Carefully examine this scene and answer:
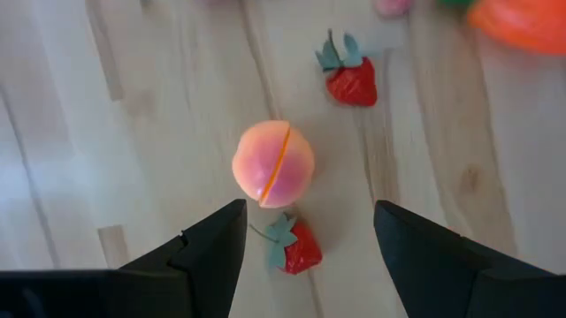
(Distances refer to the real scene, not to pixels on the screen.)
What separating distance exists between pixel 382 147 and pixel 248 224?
113 millimetres

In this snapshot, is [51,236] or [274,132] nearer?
[274,132]

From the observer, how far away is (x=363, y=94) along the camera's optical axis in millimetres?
174

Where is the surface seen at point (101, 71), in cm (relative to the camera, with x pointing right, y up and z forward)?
(-14.7, 7.2, 22.6)

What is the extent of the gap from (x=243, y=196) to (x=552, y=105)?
0.215m

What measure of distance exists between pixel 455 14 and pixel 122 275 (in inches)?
9.01

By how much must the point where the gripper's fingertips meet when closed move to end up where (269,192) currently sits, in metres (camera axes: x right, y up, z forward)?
(-0.020, 0.001, 0.060)

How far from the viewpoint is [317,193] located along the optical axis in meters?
0.208

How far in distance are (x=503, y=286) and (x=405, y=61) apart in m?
0.174

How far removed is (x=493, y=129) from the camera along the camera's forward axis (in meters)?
0.188

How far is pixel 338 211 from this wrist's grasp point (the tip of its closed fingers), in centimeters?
10.3

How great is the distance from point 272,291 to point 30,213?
0.219 meters

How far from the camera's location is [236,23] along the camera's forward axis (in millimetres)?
208

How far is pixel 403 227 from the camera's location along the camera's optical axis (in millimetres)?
84

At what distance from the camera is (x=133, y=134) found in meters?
0.226

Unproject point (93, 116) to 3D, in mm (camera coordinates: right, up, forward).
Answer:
(-156, 37, 230)

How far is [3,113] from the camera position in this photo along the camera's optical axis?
0.241 m

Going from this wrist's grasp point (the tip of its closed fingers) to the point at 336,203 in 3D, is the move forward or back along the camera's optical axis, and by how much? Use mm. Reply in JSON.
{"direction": "forward", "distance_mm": 97}

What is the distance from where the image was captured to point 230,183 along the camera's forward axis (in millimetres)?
217

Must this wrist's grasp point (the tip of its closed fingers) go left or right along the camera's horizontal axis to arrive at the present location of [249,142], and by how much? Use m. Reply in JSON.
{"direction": "left", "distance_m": 0.032}

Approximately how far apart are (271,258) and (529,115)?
0.658ft

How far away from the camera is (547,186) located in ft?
0.607

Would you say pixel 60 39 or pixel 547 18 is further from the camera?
pixel 60 39

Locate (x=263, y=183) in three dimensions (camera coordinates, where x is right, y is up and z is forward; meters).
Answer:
(-0.013, -0.013, 0.169)

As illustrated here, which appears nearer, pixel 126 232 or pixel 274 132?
pixel 274 132
